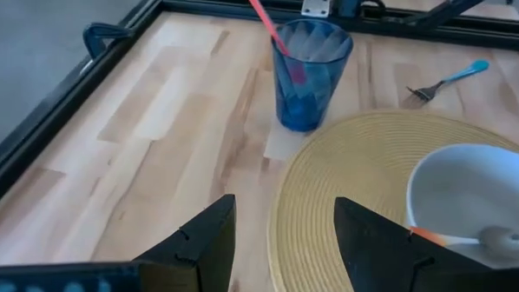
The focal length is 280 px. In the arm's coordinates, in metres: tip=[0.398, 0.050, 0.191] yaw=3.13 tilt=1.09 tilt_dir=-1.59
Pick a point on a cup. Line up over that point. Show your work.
Cup: at (318, 43)
Where the gripper would land: below the image
Error right in the image ≈ 0.056 m
Error up in the image ≈ 0.267 m
Image right, in the arm's axes = (cos(yaw), sin(yaw)) = (cos(3.13), sin(3.13)) = (-1.000, 0.012)
Image up, in the arm's axes = (-sin(yaw), cos(yaw)) = (-0.012, -1.000)
Move = error right * image right + error up * image up = 0.056 * (-1.000, 0.012) + 0.267 * (-0.012, -1.000) = (-0.059, -0.266) m
New position = tip + move = (0.398, 0.050) + (-0.059, -0.266) = (0.339, -0.216) m
Distance to move = sqrt((-0.059)^2 + (-0.266)^2) = 0.272 m
Lined up before moving (within 0.02 m)? 0.272 >= 0.02, so no
